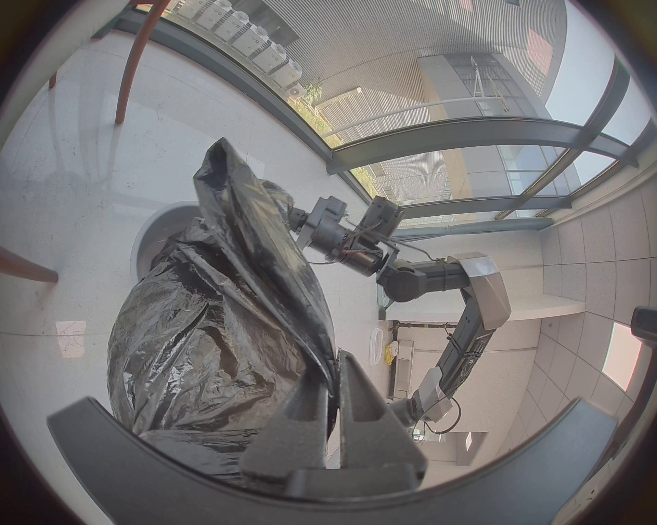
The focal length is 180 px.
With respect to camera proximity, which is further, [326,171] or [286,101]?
[326,171]

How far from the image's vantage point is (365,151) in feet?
3.38

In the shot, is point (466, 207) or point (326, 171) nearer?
point (326, 171)

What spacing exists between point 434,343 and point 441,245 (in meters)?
1.86

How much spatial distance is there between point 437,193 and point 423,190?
0.766 feet

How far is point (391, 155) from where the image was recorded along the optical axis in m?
0.97

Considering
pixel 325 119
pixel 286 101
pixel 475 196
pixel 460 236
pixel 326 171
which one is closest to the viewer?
pixel 286 101

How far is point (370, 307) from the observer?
1.95m

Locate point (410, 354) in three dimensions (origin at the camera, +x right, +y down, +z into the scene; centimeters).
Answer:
(164.7, 180.8, 308.4)

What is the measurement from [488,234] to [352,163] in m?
2.93

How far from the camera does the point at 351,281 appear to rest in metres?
1.50

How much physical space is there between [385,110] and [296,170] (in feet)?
2.01

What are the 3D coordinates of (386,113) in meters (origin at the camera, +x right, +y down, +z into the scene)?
(0.338, -0.854, 0.797)

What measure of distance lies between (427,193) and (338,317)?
176.4 centimetres

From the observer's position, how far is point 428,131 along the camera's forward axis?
2.710 feet

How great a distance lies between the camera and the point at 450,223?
2.55 metres

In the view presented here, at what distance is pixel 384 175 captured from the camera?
1565 mm

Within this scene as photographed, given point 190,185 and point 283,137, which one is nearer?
point 190,185

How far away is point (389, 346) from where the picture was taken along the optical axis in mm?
2800

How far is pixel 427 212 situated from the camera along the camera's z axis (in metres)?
2.07

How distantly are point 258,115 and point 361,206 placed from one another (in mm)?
1392

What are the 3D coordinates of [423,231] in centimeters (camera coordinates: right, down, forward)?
(163.4, -53.8, 279.6)

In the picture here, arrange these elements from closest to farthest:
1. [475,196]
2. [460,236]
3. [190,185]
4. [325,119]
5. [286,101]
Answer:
[190,185]
[286,101]
[325,119]
[475,196]
[460,236]
